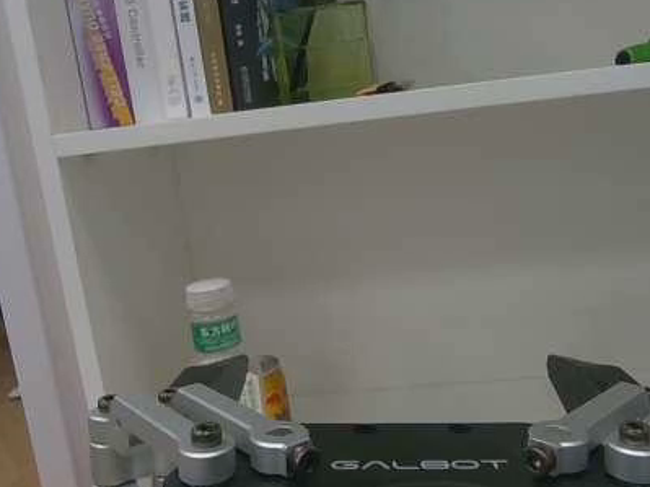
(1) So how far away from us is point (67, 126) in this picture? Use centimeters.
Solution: 55 cm.
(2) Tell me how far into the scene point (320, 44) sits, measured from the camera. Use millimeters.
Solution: 589 mm.
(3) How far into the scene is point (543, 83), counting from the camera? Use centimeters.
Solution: 45 cm.
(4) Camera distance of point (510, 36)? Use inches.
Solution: 26 in.
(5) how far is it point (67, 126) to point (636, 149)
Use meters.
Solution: 0.57 m.
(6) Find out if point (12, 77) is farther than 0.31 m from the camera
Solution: Yes.
